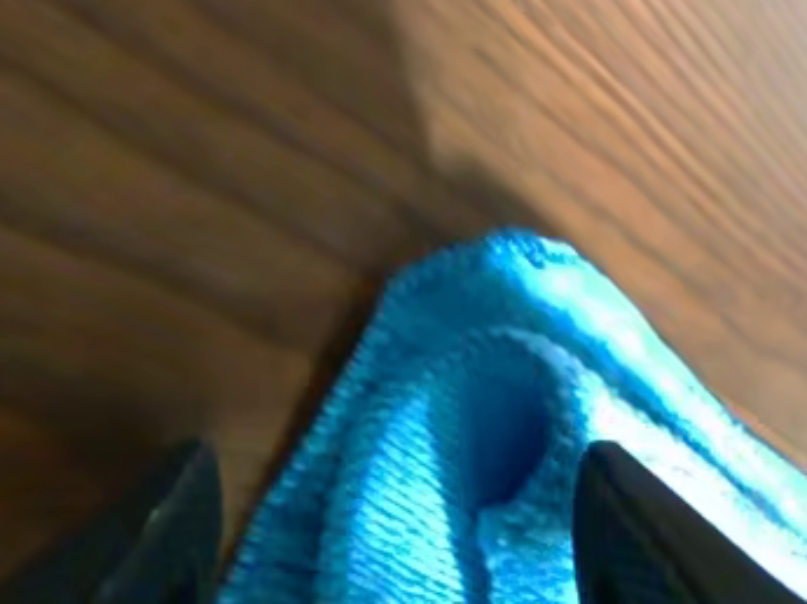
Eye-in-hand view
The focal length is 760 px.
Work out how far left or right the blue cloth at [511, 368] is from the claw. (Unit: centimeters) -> right 1.9 centimeters
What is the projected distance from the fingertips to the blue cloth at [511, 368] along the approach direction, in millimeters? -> 23 millimeters
